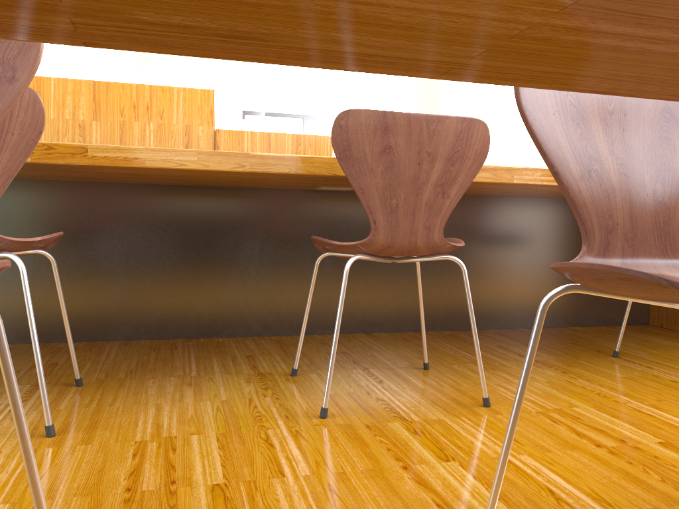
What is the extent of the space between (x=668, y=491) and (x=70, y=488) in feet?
3.26

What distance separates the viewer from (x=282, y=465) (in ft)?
3.48

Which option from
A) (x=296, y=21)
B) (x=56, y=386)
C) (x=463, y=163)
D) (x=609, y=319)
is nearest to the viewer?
(x=296, y=21)

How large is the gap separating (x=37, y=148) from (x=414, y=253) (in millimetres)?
897

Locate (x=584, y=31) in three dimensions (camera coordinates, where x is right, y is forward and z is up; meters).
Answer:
(0.14, 0.34, 0.13)

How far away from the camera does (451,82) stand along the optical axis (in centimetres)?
270

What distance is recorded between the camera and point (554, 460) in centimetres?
111

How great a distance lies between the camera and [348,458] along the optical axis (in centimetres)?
110

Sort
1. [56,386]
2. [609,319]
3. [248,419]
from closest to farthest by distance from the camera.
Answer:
[248,419]
[56,386]
[609,319]

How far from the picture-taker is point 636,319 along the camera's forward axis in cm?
266

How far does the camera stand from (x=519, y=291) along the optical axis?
2.49 meters

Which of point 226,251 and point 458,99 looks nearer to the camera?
point 226,251

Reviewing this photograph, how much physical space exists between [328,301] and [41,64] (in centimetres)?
338

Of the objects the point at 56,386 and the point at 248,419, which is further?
the point at 56,386

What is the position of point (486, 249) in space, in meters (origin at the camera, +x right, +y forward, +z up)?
(0.61, 2.44, 0.02)

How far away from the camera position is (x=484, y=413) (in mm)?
1381

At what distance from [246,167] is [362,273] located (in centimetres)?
96

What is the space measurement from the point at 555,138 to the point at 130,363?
1420 millimetres

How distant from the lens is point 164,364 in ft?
5.81

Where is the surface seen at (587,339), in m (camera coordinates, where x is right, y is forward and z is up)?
(0.97, 2.30, -0.33)

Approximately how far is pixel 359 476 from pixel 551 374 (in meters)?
0.94

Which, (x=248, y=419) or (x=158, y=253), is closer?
(x=248, y=419)

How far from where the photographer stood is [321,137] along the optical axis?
2.46m
